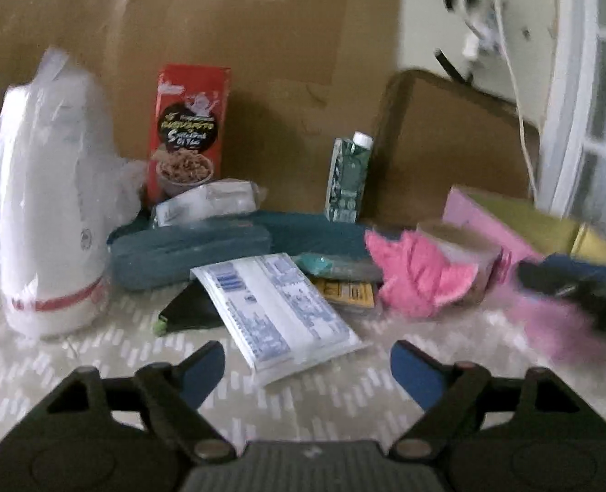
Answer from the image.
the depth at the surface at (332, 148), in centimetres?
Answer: Estimated at 51.4 centimetres.
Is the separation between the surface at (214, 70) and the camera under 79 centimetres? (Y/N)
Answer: Y
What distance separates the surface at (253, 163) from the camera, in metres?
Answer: Somewhere near 0.498 metres.
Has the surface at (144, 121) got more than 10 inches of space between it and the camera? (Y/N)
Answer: Y
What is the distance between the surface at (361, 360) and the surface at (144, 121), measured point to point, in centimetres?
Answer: ~44.0 centimetres
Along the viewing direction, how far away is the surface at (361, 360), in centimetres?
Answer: That's 20.2 centimetres.
